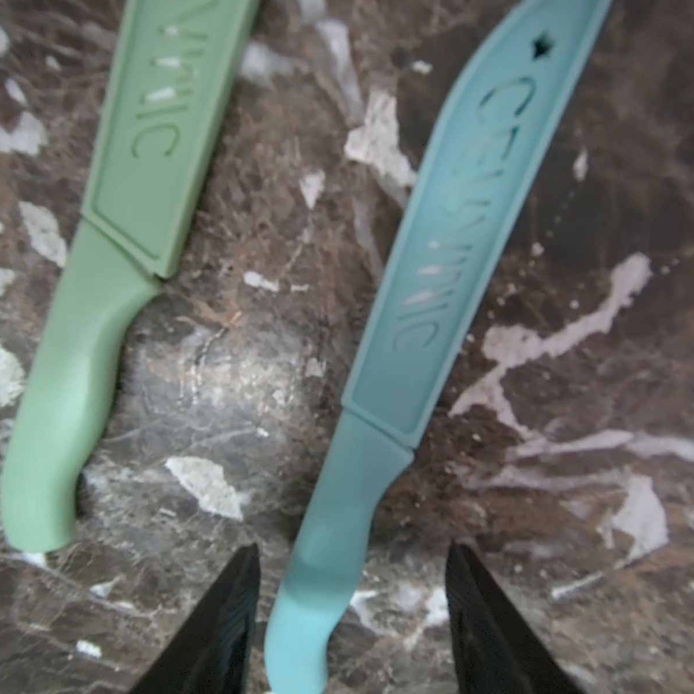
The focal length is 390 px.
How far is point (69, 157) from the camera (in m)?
0.082
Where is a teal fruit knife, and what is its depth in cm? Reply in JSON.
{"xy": [513, 88], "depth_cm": 6.5}
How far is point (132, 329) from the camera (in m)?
0.093
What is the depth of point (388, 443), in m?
0.086
